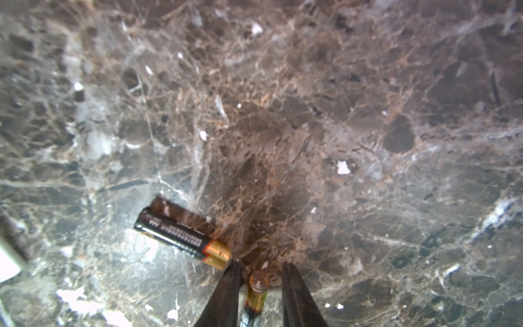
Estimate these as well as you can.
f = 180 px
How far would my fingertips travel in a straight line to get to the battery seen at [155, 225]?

Around 0.054 metres

